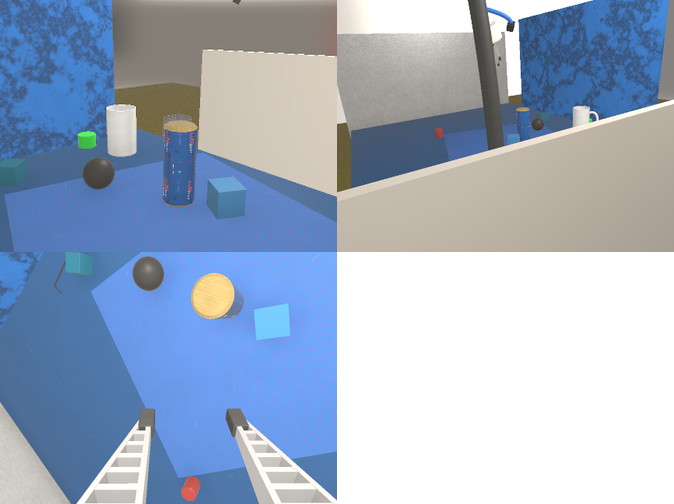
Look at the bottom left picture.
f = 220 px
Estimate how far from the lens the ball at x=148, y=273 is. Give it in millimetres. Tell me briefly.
The ball at x=148, y=273 appears at a camera distance of 377 millimetres.
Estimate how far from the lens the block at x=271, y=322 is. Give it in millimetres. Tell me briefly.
The block at x=271, y=322 appears at a camera distance of 330 millimetres.
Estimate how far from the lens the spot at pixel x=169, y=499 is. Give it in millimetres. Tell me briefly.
The spot at pixel x=169, y=499 appears at a camera distance of 548 millimetres.
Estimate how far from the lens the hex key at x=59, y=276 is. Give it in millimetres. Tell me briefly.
The hex key at x=59, y=276 appears at a camera distance of 515 millimetres.
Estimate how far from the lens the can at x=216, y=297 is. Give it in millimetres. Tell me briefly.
The can at x=216, y=297 appears at a camera distance of 268 millimetres.
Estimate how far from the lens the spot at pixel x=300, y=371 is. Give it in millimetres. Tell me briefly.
The spot at pixel x=300, y=371 appears at a camera distance of 372 millimetres.
